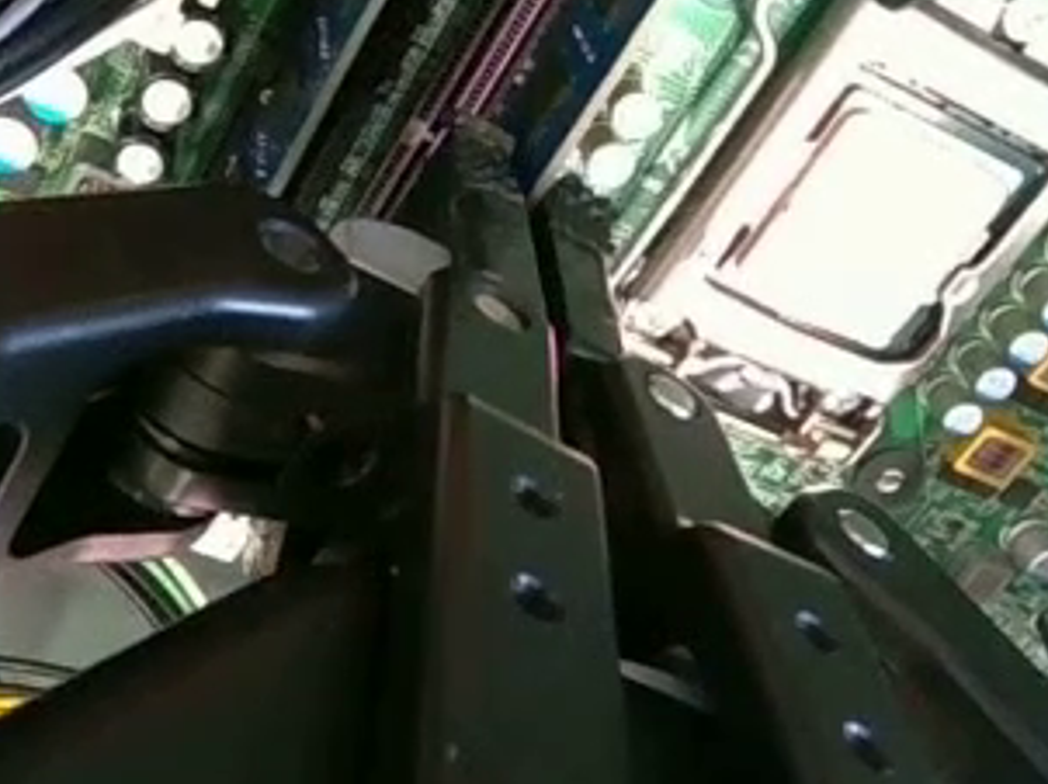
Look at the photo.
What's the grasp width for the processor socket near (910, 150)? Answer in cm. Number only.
5.5
